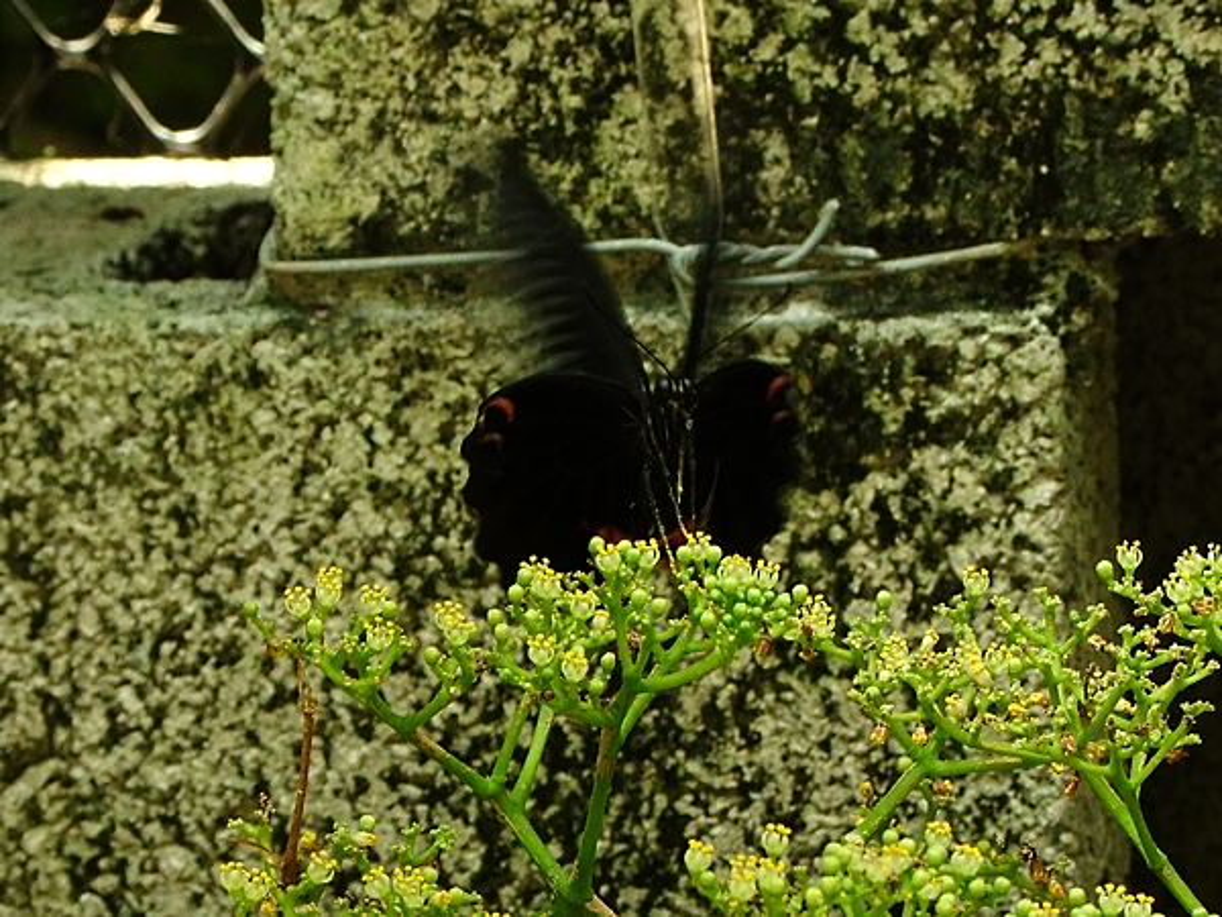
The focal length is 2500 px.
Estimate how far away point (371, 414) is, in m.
0.605
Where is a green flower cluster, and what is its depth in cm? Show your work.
Pixel: (638, 624)
Opposite edges: (451, 649), (817, 600)
Apparent span = sqrt((817 - 451)^2 + (649 - 600)^2) = 369 px
Real span ≈ 7.0 cm
Depth = focal length * real span / apparent span = 2500 * 7.0 / 369 = 47.4 cm
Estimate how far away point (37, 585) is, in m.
0.609
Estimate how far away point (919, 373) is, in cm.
59.0
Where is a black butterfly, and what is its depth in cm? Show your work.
Pixel: (614, 416)
Opposite edges: (504, 164), (728, 551)
Apparent span = sqrt((728 - 504)^2 + (551 - 164)^2) = 447 px
Real span ≈ 9.9 cm
Depth = focal length * real span / apparent span = 2500 * 9.9 / 447 = 55.4 cm
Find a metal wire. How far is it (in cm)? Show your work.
Pixel: (687, 255)
Opposite edges: (259, 261), (1035, 243)
Apparent span = sqrt((1035 - 259)^2 + (261 - 243)^2) = 776 px
Real span ≈ 18.5 cm
Depth = focal length * real span / apparent span = 2500 * 18.5 / 776 = 59.6 cm
